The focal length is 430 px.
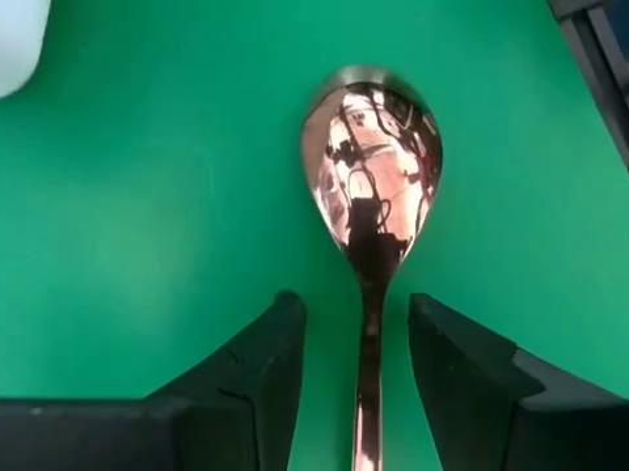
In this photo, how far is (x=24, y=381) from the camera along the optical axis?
10.3 centimetres

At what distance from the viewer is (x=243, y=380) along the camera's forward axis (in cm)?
6.2

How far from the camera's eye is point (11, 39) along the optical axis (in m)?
0.09

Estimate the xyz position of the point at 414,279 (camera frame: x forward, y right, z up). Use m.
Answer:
(0.114, 0.027, -0.012)

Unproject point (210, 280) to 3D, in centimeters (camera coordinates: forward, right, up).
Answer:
(10.9, -2.7, -1.2)

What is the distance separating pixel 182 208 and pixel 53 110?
0.04 m

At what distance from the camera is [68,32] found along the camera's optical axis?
10.8cm

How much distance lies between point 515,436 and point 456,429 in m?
0.02

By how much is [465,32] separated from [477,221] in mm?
54

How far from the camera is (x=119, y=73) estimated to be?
109mm

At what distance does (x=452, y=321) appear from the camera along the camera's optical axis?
0.09 m

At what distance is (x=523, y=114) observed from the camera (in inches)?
4.72

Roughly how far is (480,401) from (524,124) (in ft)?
0.27

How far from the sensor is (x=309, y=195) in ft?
0.37
